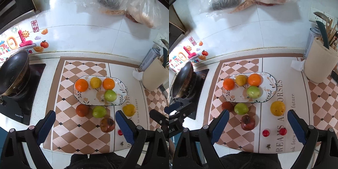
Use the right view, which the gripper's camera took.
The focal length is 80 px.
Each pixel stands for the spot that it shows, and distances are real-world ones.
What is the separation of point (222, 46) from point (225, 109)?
405mm

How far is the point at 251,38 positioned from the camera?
0.423 meters

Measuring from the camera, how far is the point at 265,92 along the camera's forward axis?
1.228 feet

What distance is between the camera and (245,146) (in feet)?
0.909

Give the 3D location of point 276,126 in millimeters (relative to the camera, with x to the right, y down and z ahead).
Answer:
(94, 179, 297)

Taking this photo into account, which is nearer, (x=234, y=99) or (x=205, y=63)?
(x=234, y=99)

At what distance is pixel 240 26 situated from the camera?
13.76 inches

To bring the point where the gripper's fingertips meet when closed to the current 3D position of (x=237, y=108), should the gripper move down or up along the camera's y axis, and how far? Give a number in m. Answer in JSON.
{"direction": "down", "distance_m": 0.058}

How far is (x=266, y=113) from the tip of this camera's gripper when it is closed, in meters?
0.229

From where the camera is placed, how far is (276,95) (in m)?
0.363

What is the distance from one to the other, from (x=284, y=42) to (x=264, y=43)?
125 millimetres

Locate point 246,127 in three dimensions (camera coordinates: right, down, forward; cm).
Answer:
(-3.0, 16.1, 27.2)

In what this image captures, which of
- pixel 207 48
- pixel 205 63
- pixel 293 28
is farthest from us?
pixel 205 63

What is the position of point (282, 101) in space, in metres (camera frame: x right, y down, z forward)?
(0.134, 0.078, 0.342)

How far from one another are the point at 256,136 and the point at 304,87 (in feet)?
1.077

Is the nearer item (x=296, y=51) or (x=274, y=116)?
(x=274, y=116)

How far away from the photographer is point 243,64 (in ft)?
1.655

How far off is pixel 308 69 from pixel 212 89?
22.49 inches

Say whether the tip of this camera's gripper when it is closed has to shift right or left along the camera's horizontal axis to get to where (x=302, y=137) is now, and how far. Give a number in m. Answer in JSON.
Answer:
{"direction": "right", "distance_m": 0.041}

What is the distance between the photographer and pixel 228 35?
0.404 m

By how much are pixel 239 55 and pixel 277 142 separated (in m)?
0.561

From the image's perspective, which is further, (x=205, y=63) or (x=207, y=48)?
(x=205, y=63)

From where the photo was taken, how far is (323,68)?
246mm

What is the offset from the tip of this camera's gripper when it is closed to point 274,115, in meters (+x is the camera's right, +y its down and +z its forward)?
(0.074, 0.078, 0.163)

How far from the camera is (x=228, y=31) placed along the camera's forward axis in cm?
37.4

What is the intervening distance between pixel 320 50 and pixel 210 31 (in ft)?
1.878

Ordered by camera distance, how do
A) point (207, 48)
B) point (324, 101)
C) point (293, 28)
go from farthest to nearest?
point (207, 48)
point (293, 28)
point (324, 101)
